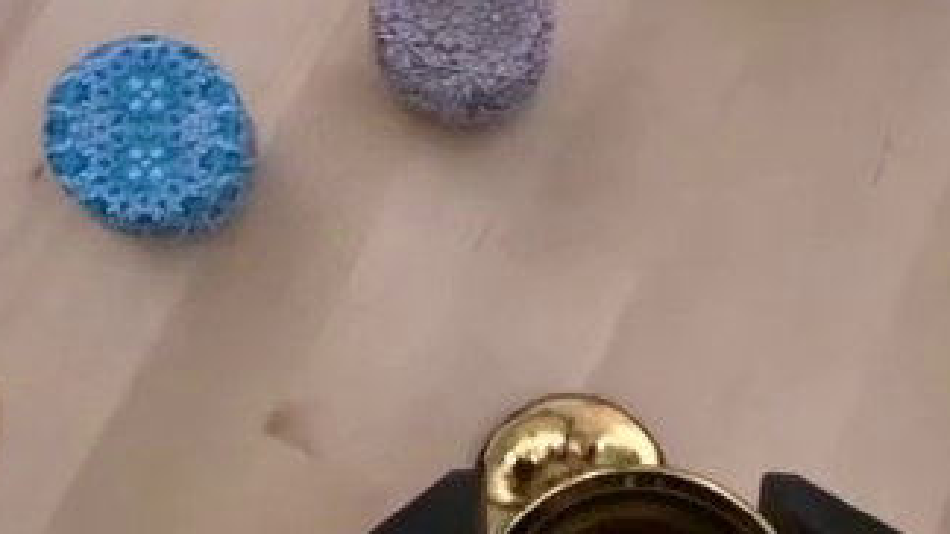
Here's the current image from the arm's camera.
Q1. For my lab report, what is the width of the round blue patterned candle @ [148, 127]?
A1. 6.3 cm

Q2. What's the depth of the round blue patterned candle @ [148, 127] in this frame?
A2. About 29.9 cm from the camera.

